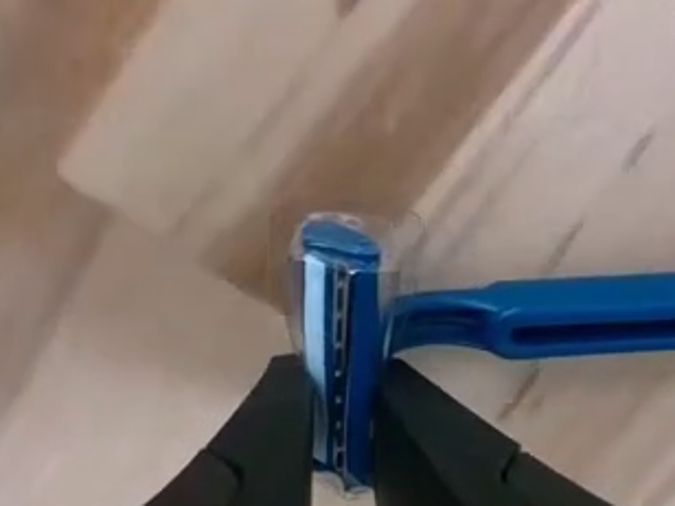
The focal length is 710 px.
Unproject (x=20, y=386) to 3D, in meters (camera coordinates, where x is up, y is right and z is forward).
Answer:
(-0.019, -0.045, 0.097)

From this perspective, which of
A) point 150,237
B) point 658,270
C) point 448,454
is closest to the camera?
point 448,454

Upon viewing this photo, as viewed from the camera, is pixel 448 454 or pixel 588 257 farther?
pixel 588 257

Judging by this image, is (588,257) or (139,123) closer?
(139,123)

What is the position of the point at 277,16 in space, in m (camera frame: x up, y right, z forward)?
(0.030, -0.008, 0.089)

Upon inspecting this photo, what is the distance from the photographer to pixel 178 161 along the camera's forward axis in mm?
92

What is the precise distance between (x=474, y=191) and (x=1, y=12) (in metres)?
0.067

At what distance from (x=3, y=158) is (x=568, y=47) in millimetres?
77

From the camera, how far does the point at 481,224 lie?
107 mm

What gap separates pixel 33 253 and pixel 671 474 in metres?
0.120

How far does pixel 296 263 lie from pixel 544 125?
0.042m

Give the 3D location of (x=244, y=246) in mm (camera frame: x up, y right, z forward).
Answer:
(1, -13, 99)

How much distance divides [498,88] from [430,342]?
0.119 ft

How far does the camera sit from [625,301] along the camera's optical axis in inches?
4.00

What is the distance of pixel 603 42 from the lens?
102 millimetres

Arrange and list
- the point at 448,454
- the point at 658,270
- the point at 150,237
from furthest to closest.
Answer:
1. the point at 658,270
2. the point at 150,237
3. the point at 448,454

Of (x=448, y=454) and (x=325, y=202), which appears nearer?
(x=448, y=454)

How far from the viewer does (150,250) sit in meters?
0.096

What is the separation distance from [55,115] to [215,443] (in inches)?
1.77

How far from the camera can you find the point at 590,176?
0.358ft

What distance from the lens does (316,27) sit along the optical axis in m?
0.091

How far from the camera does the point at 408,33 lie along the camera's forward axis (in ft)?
0.310

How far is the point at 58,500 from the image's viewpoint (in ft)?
0.347
